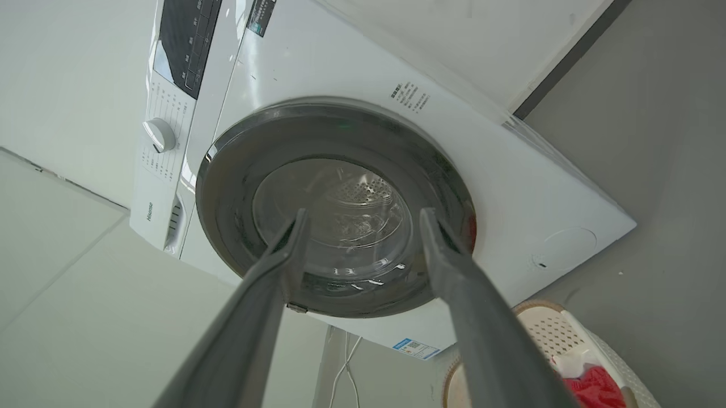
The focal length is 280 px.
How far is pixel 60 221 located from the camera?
1167mm

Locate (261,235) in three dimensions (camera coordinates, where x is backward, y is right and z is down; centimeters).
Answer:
(-57.6, -20.2, 7.0)

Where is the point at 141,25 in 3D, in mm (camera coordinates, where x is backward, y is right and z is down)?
(-915, -739, -596)

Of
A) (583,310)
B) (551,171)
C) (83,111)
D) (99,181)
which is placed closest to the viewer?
(551,171)

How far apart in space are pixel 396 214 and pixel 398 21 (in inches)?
25.16

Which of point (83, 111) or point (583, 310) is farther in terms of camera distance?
point (83, 111)

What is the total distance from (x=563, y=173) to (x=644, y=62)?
0.51 m

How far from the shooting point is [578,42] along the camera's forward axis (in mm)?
814

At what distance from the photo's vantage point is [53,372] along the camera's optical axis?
0.82 metres

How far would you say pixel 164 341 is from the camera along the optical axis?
1041 millimetres

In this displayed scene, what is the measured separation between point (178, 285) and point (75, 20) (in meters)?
1.06

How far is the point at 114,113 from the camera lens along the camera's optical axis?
3.659ft

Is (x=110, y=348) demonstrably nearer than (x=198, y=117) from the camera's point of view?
No

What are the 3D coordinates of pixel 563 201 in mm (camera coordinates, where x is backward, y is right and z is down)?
(-463, 342, 0)

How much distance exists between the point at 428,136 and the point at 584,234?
0.36m

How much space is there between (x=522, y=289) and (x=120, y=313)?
53.27 inches

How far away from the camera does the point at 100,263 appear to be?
3.684ft

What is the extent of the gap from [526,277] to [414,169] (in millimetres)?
372

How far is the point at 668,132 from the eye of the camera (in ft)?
1.72

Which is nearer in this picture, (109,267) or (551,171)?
(551,171)

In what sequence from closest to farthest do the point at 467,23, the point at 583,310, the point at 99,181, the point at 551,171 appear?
1. the point at 551,171
2. the point at 583,310
3. the point at 467,23
4. the point at 99,181

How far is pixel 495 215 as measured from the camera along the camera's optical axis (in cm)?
49.0

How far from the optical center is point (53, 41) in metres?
0.96
